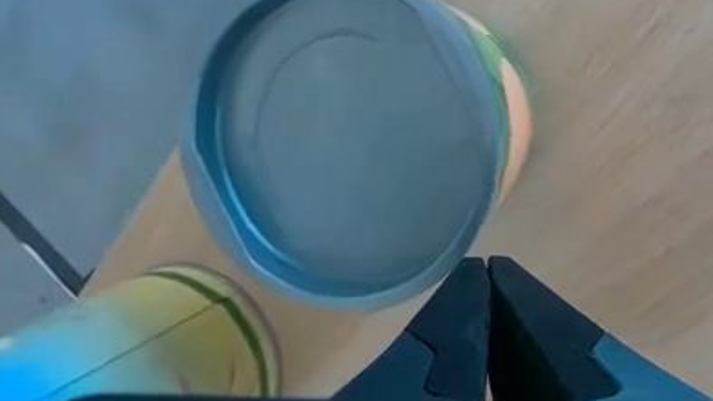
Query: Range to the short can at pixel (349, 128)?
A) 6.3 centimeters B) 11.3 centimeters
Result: B
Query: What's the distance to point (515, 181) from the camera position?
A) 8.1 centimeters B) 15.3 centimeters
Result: B
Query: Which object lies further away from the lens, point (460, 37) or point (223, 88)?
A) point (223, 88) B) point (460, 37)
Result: A
